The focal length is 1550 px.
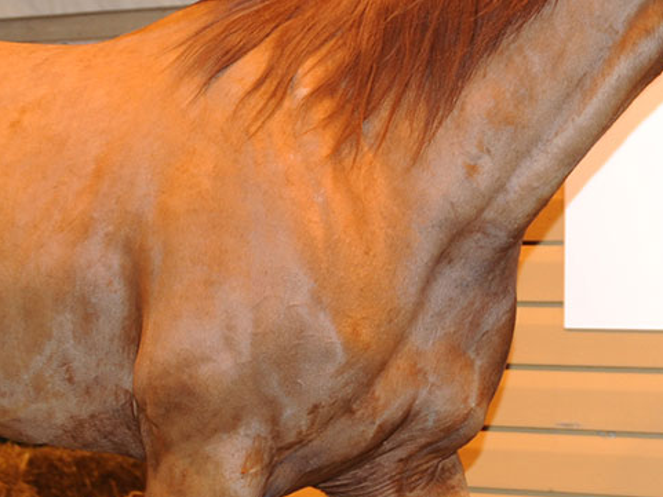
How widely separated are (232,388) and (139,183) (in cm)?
34

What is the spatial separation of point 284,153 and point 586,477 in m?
1.59

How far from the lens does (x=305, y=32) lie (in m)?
2.20

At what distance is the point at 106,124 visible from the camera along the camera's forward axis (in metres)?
2.26

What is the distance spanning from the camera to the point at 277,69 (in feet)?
7.15

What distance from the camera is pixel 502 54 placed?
2061mm

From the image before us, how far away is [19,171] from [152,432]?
1.53 ft

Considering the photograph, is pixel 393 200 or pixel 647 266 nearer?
pixel 393 200

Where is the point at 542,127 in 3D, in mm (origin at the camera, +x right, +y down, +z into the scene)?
(266, -157, 2049)

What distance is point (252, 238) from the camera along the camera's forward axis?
2045 millimetres

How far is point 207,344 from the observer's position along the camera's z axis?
2.02 metres

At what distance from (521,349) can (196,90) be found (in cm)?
149

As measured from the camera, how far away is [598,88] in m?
2.03

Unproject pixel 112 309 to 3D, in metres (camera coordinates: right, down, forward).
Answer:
(-0.31, 0.09, 2.18)

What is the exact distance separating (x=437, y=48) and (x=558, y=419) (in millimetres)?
1561

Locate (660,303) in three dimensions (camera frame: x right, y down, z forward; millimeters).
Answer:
(674, 112, 3380)

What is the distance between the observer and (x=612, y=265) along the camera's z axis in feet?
11.3

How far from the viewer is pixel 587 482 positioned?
344 centimetres

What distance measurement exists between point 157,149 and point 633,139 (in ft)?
4.93
